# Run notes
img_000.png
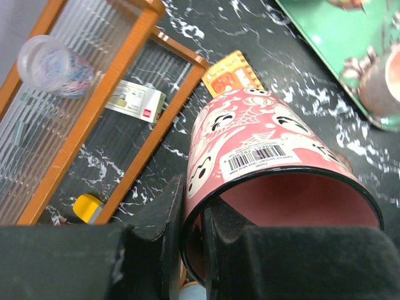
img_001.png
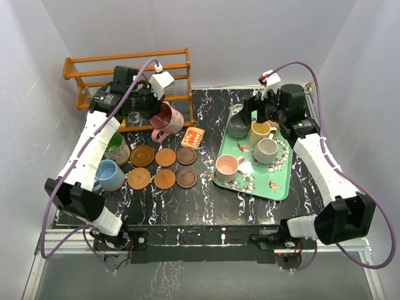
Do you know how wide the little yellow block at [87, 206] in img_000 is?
I'd estimate 5.2 cm.
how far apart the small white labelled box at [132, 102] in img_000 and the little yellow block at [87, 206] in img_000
Approximately 21.0 cm.
